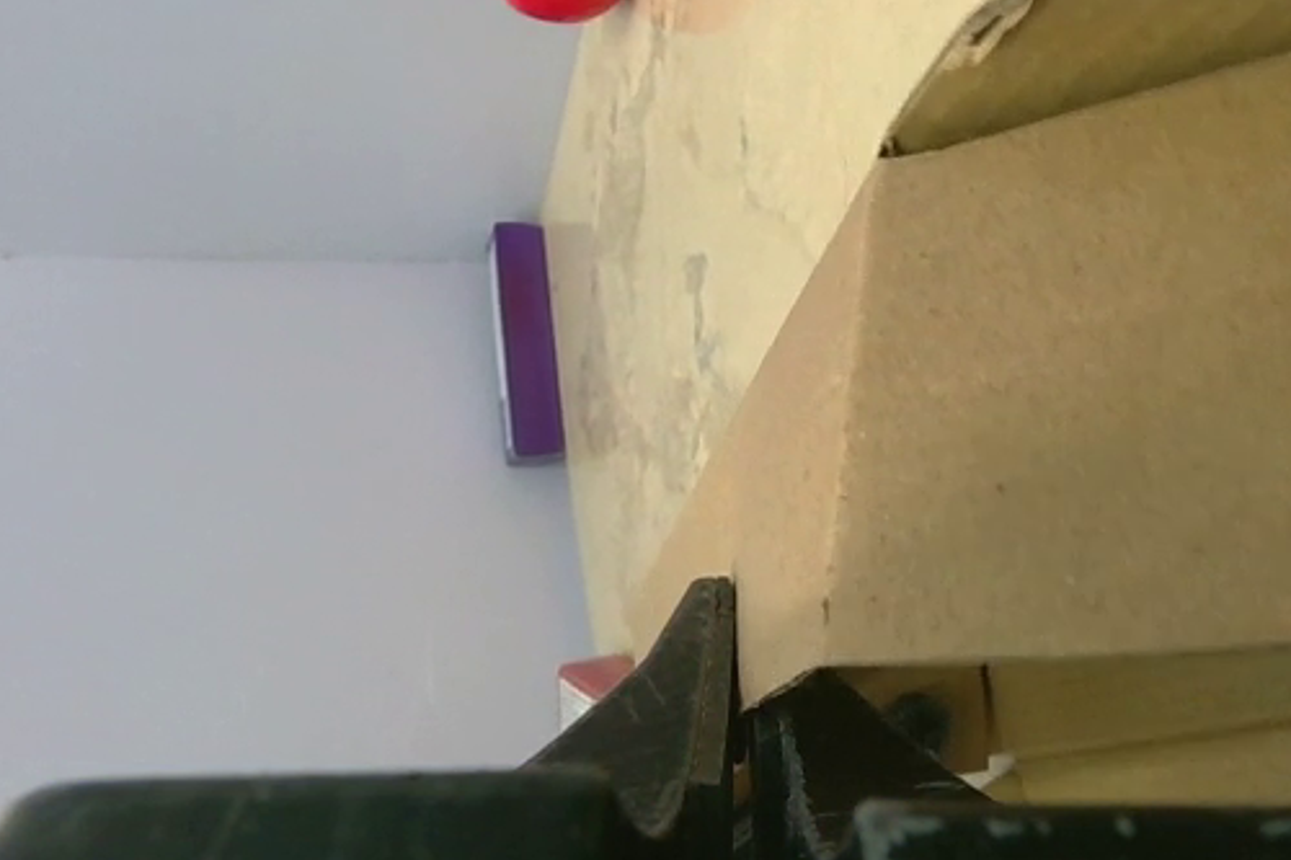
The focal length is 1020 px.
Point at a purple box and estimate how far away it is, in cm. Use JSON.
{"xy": [517, 262], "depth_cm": 79.8}
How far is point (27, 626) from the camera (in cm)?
67.1
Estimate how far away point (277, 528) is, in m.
0.74
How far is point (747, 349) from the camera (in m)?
0.42
